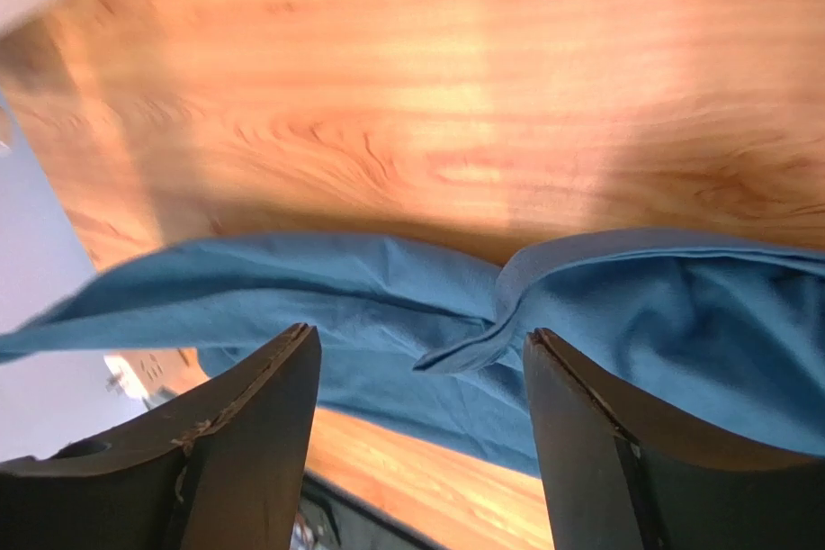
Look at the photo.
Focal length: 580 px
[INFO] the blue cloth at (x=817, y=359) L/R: right
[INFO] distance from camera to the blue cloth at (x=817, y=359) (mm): 197
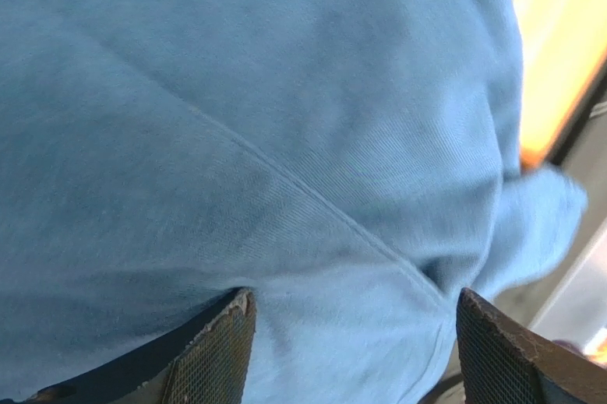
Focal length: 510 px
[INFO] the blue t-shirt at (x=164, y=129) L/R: left
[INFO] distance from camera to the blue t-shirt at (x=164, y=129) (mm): 108
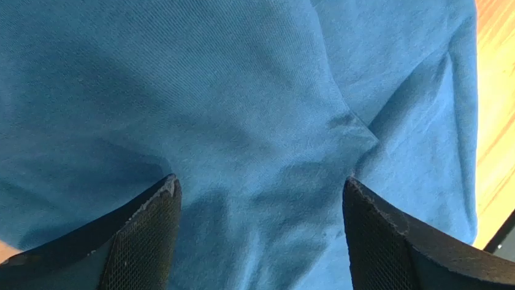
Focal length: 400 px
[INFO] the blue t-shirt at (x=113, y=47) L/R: left
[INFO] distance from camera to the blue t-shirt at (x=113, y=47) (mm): 121
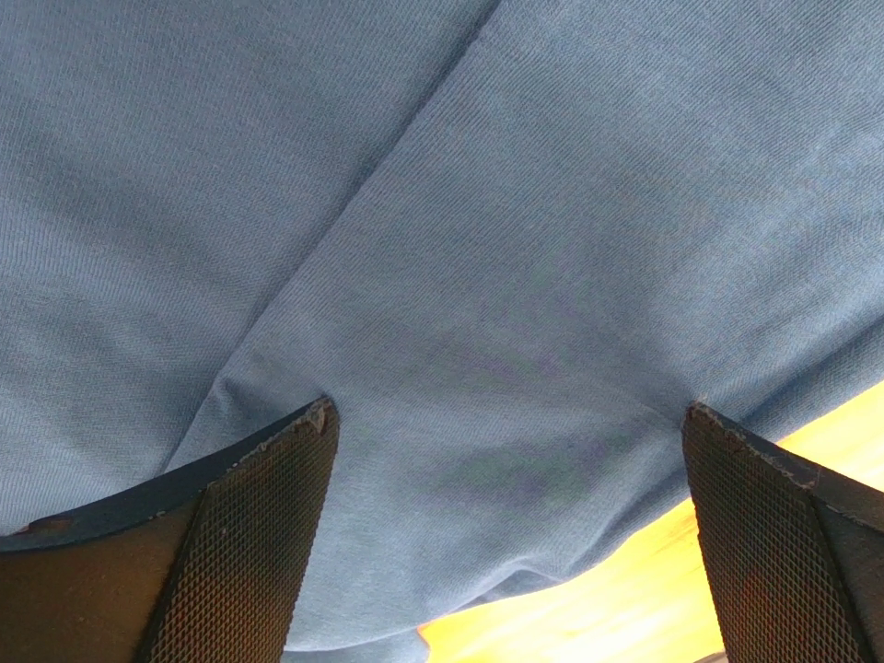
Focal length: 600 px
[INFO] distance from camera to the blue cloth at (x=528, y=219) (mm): 118
